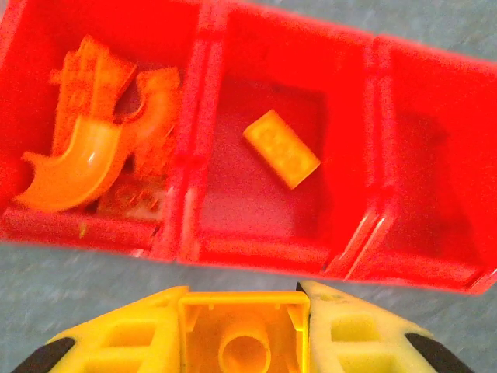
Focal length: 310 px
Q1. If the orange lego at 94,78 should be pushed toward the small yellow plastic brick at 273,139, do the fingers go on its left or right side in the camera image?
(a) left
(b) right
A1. a

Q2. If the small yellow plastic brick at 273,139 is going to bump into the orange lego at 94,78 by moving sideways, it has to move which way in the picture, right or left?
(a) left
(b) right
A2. a

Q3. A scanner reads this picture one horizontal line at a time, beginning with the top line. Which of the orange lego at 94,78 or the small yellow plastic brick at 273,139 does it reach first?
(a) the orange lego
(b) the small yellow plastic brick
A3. a

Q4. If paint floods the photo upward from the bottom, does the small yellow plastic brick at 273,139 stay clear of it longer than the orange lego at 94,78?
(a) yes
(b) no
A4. b

